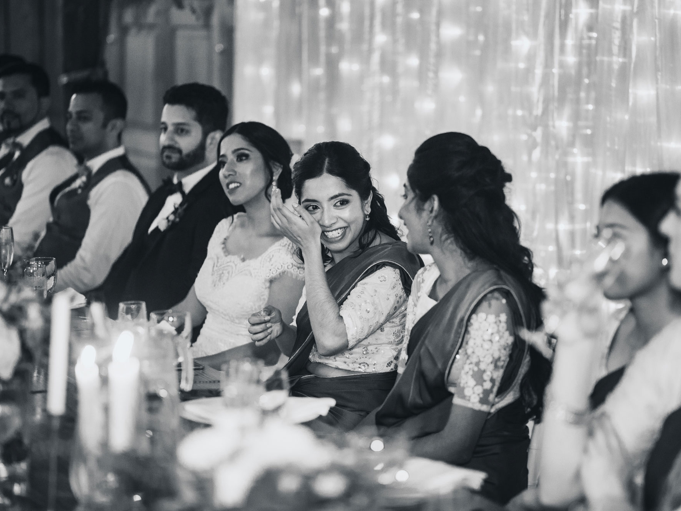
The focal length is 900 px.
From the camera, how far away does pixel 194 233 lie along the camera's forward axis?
387 centimetres

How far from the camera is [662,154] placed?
3399mm

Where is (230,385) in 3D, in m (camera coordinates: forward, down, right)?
(1.36, 0.19, -0.17)

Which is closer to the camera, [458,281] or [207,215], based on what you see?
[458,281]

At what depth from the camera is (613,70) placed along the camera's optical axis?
11.7ft

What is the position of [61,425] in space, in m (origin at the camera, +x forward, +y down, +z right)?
(1.95, 0.37, -0.60)

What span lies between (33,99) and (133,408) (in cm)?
483

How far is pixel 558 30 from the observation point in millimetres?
3762

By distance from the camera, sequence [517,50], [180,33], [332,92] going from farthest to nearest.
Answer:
[180,33] → [332,92] → [517,50]

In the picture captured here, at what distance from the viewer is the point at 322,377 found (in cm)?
268

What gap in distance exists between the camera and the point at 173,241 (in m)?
3.87

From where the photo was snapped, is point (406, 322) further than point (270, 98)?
No

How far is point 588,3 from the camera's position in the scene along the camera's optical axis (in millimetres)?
3631

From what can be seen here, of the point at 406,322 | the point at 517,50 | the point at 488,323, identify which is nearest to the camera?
the point at 488,323

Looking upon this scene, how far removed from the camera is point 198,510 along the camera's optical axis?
3.87ft

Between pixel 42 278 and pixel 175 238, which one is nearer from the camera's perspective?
pixel 42 278

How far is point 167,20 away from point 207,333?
3917 mm

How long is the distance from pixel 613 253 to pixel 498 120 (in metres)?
2.54

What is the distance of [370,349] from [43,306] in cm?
108

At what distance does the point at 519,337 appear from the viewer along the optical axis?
7.18ft

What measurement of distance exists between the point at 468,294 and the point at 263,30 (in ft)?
13.5

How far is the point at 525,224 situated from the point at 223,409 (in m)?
2.48

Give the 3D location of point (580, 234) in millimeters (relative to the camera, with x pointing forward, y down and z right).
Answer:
(3758, -87, 1003)
